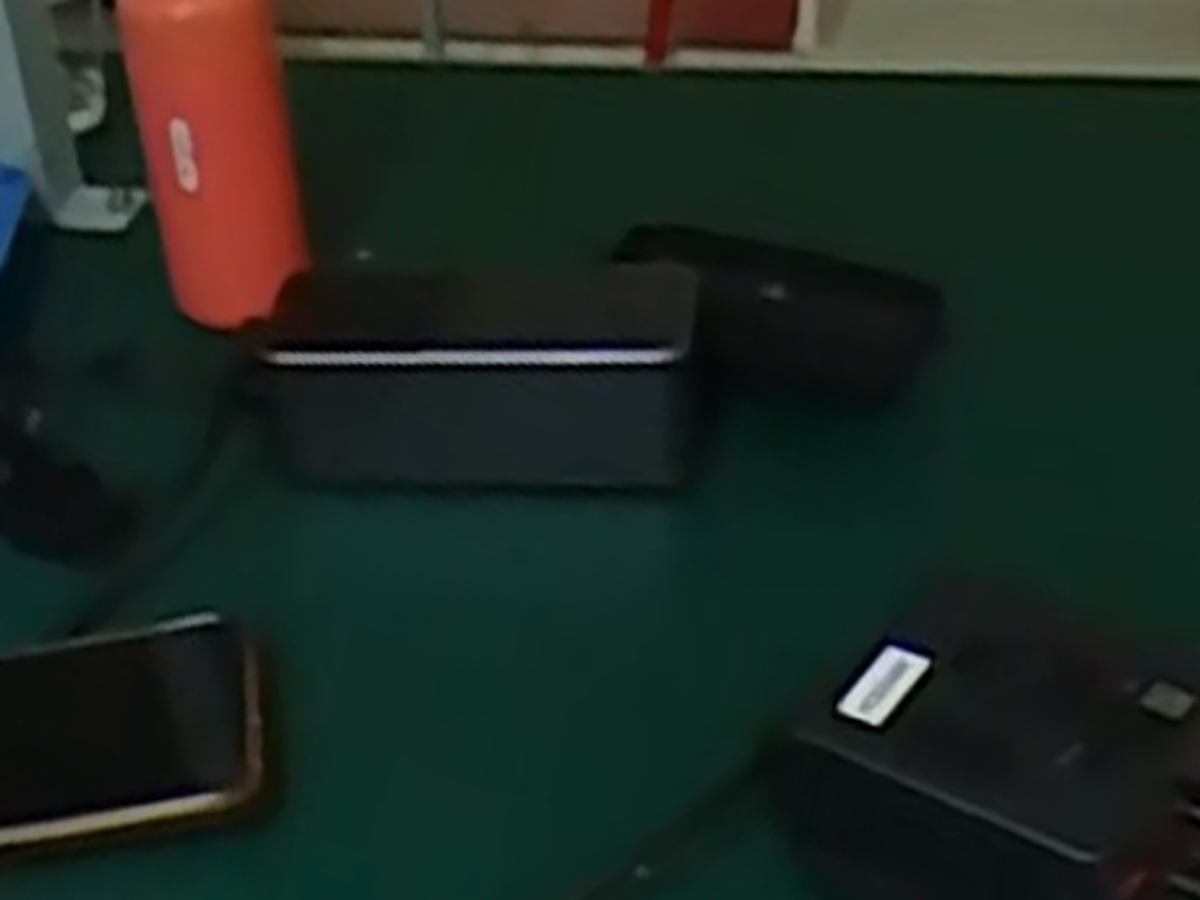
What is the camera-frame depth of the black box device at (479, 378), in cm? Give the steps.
Opposite edges: (261, 376), (693, 376)
Physical size across the view ~ 13.1 cm
Apparent size = 693 - 261 = 432 px
Focal length ~ 1990 px
Depth = focal length * physical size / apparent size = 1990 * 13.1 / 432 = 60.3 cm
